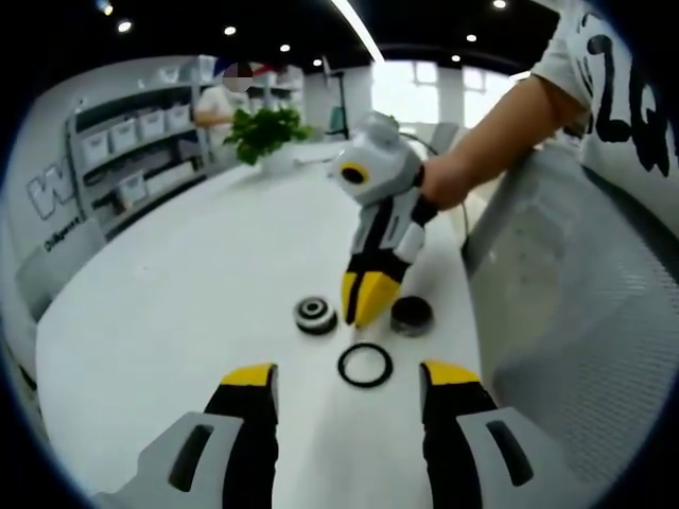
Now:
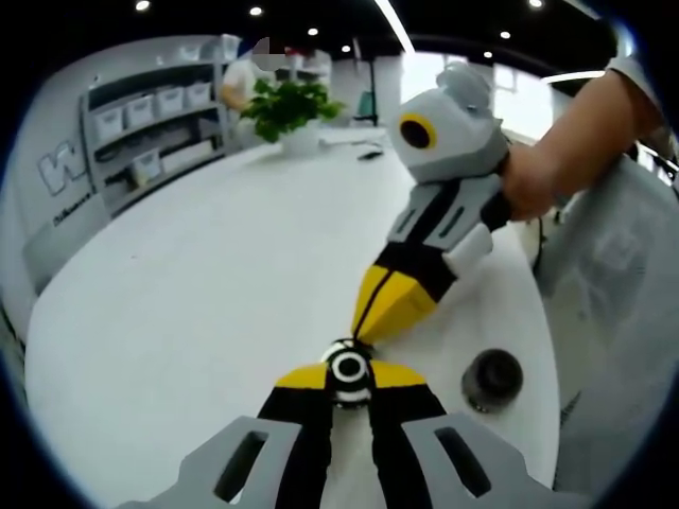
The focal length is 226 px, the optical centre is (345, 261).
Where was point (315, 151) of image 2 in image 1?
[291, 169]
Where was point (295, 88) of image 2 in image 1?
[269, 115]
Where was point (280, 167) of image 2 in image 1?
[261, 186]
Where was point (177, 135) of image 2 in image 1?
[159, 157]
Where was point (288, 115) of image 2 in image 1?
[265, 139]
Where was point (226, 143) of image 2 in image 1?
[206, 164]
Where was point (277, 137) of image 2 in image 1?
[256, 159]
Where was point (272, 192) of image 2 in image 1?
[256, 209]
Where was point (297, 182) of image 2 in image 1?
[276, 200]
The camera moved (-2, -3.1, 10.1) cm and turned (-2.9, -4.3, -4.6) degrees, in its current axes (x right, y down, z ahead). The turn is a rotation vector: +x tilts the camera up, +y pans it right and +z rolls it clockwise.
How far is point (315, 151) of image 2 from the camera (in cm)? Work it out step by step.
Match in image 1: (291, 169)
Lens distortion: too large to triangulate
Depth by eye ≈ 76.0 cm
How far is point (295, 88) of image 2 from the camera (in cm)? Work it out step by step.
Match in image 1: (269, 115)
Lens distortion: too large to triangulate
Depth by eye ≈ 57.5 cm
